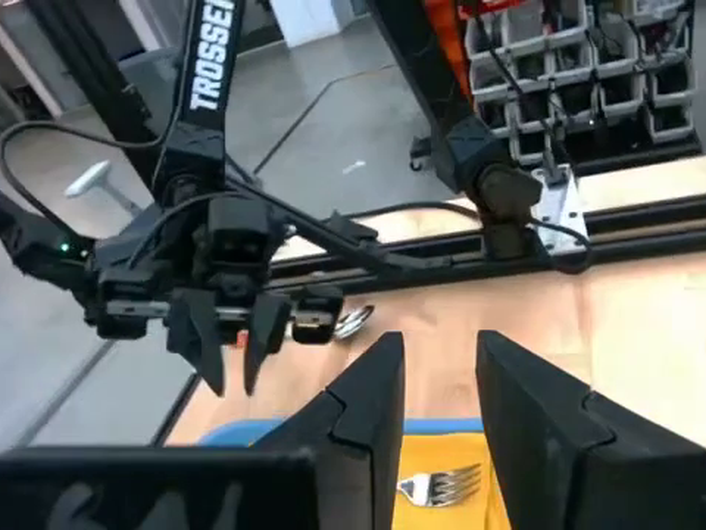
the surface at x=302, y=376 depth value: 51.2 cm
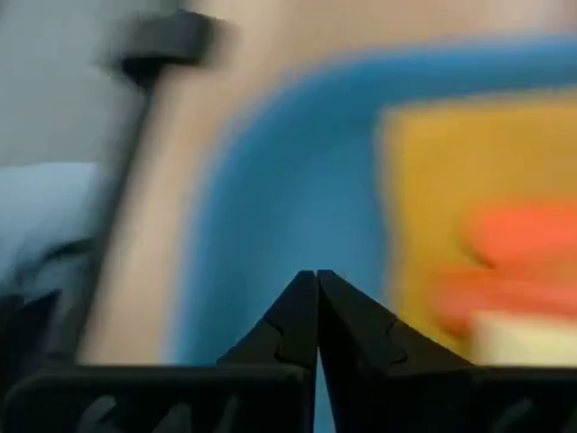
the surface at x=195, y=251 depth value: 12.8 cm
